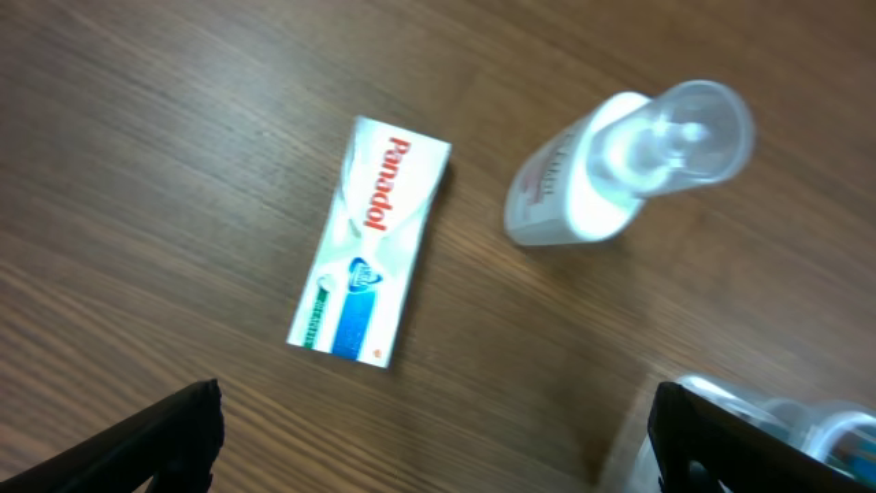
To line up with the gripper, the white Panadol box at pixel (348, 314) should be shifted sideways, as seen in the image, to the right.
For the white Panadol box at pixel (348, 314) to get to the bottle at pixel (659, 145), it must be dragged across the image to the right.
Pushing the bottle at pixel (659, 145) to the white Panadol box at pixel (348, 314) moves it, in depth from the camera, farther
